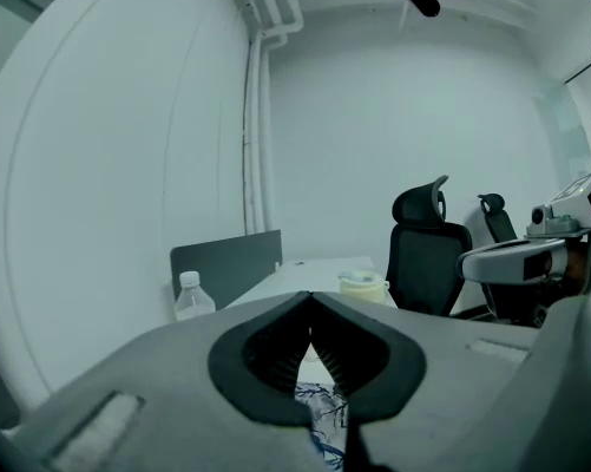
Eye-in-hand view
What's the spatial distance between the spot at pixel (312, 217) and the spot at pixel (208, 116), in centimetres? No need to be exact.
87
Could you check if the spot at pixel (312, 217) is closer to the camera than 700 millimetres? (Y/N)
N
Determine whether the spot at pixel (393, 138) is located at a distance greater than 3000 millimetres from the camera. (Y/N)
N
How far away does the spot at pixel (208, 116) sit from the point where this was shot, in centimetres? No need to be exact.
66
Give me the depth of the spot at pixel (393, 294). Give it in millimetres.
709
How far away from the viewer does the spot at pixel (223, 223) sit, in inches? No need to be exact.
33
